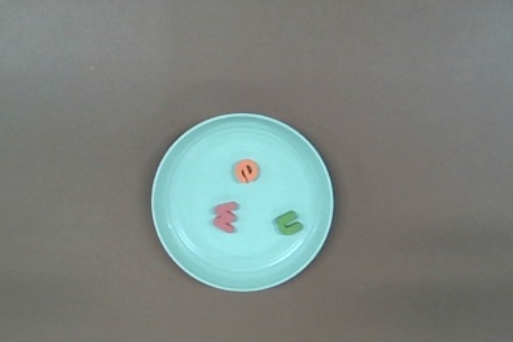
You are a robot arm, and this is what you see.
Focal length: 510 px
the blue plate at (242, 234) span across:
7.8 inches
